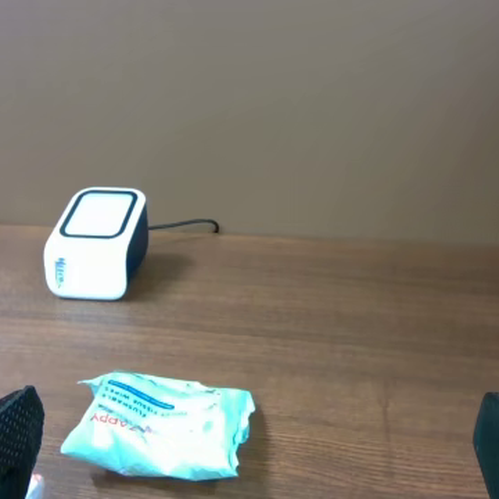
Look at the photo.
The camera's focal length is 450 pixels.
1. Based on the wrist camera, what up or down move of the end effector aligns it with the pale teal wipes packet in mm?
153 mm down
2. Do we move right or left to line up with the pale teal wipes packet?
left
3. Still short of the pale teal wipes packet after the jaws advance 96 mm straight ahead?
yes
